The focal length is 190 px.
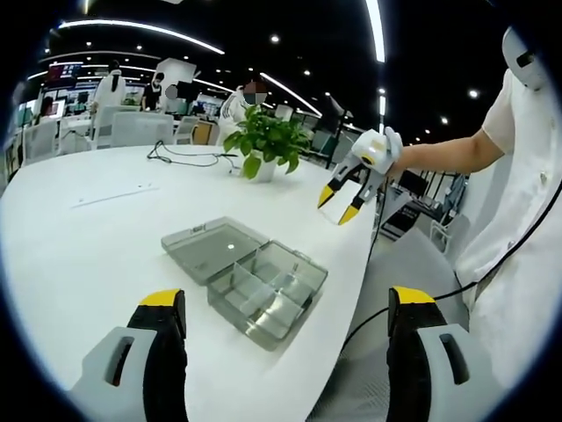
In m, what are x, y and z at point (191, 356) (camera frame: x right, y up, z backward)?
(-0.103, -0.161, -0.136)

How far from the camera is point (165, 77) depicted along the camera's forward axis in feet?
10.541

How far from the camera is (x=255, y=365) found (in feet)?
0.505

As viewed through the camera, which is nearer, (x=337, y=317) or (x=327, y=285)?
(x=337, y=317)

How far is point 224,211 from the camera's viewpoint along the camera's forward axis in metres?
0.453

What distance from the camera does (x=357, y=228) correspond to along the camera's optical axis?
64.1 centimetres

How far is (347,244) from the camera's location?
49.8cm

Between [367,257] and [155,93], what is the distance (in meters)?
4.198

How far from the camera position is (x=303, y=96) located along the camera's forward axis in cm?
476.8

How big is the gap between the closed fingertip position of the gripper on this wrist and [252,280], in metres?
0.125

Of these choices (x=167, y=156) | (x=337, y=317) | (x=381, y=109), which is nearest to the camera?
(x=337, y=317)

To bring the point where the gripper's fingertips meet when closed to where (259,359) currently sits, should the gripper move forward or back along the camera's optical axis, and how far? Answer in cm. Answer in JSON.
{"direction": "forward", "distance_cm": 4.8}

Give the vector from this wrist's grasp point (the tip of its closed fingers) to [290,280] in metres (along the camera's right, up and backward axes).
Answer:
(0.005, -0.064, -0.190)

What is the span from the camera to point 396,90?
9.568 feet

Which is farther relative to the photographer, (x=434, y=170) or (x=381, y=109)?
(x=381, y=109)

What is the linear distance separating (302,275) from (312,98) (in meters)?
5.689

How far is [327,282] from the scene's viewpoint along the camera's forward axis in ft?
1.084

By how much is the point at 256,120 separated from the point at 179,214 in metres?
0.493

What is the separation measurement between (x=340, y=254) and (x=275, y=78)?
211.56 inches

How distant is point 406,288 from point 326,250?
1.159 ft

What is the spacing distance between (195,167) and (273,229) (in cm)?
47.4

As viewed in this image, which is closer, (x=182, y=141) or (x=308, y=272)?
(x=308, y=272)

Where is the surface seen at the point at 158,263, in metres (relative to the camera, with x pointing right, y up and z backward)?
(-0.200, -0.084, -0.233)

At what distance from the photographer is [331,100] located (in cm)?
188.2

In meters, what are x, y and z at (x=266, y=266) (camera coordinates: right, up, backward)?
(-0.034, -0.101, -0.319)

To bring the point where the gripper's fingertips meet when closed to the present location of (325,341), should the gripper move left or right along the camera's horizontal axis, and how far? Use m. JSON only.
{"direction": "right", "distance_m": 0.053}

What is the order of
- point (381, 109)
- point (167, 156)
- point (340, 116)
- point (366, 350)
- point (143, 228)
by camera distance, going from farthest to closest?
point (381, 109)
point (340, 116)
point (167, 156)
point (143, 228)
point (366, 350)
